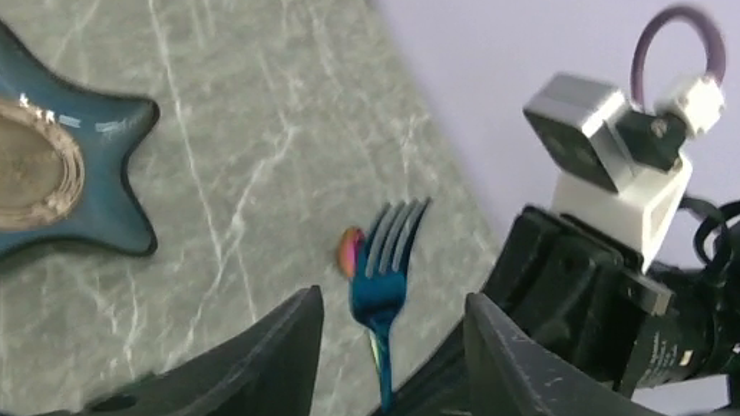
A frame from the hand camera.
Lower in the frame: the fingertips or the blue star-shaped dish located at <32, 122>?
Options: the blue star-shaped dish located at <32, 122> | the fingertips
the fingertips
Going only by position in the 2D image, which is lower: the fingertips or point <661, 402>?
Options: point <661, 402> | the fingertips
point <661, 402>
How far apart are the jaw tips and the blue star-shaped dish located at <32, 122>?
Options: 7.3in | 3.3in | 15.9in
15.9in
